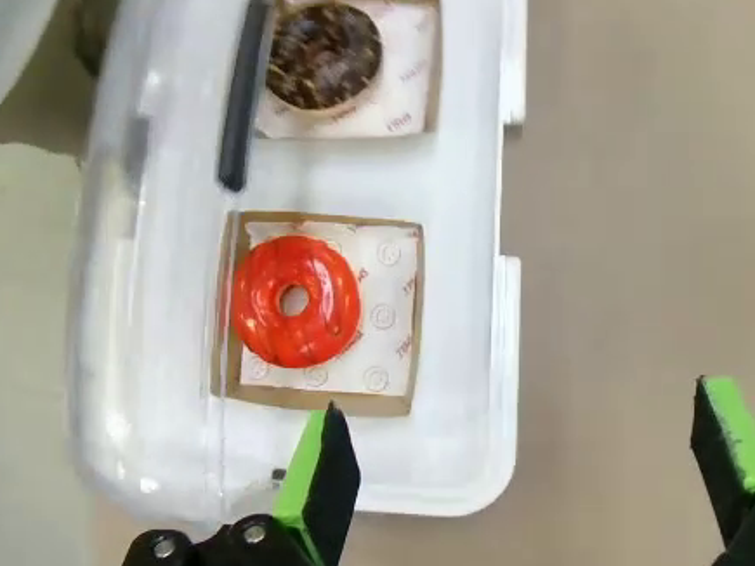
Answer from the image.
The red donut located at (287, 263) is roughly 0.087 m across.
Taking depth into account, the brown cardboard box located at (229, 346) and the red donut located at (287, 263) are 0.074 m apart.
